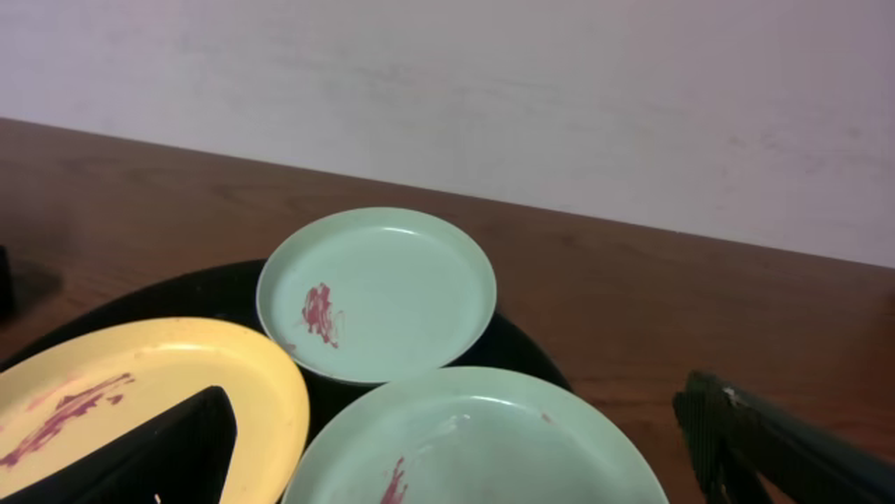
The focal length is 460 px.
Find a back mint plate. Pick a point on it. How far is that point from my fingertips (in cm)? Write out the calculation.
Where the fingertips would meet: pixel (442, 417), depth ≈ 9.5 cm
Back mint plate: pixel (378, 293), depth ≈ 37.4 cm
Ahead = object depth - fingertip depth = 37.4 - 9.5 = 27.9 cm
Right of the fingertips ≈ -5.3 cm
Down from the fingertips ≈ 0.1 cm
Distance = √(ahead² + right² + down²) = √(27.9² + (-5.3)² + 0.1²) = 28.4 cm
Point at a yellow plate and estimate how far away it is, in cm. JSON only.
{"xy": [126, 406], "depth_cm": 26.9}
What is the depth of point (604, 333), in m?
0.394
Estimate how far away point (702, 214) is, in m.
0.579
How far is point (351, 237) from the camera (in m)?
0.410
